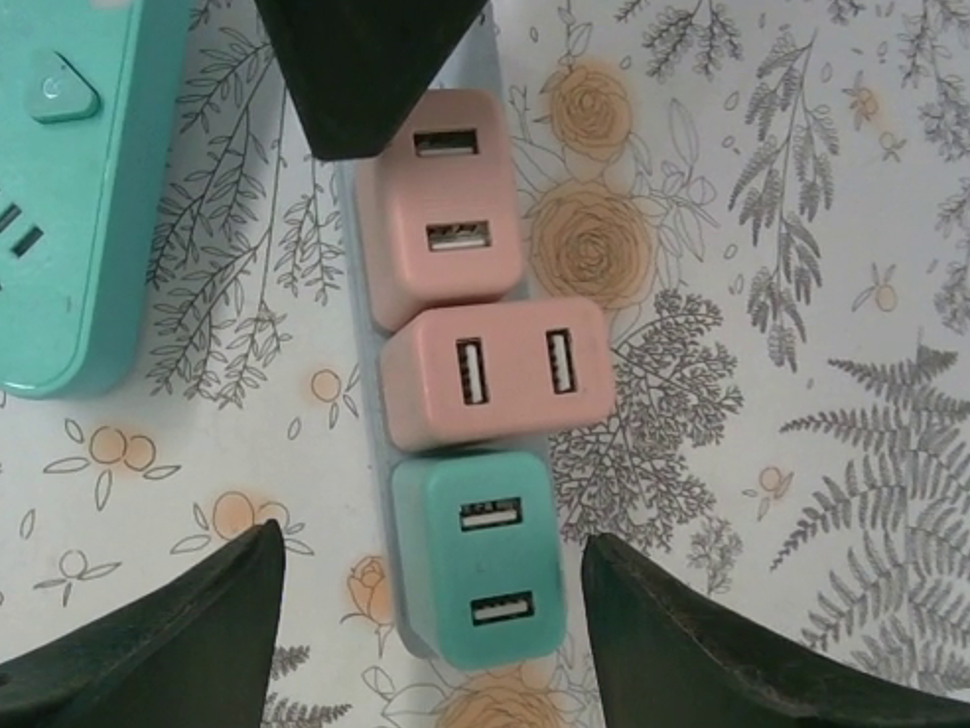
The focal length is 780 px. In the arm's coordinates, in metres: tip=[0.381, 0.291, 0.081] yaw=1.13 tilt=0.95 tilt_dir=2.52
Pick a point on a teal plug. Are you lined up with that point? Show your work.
Teal plug: pixel (476, 563)
Going straight down, the gripper lands at: (432, 548)
Error right in the image ≈ 0.007 m
Error up in the image ≈ -0.003 m
Image right, in the arm's axes = (cos(yaw), sin(yaw)) = (cos(1.13), sin(1.13)) = (0.427, 0.904)
Image up, in the arm's axes = (-sin(yaw), cos(yaw)) = (-0.904, 0.427)
Move = error right · image right + error up · image up = 0.007 · (0.427, 0.904) + (-0.003) · (-0.904, 0.427) = (0.006, 0.005) m
New position = tip + move = (0.381, 0.291) + (0.006, 0.005) = (0.387, 0.296) m
Distance to move = √(0.006² + 0.005²) = 0.008 m
Lined up (within 0.02 m)? 0.008 < 0.02, so yes
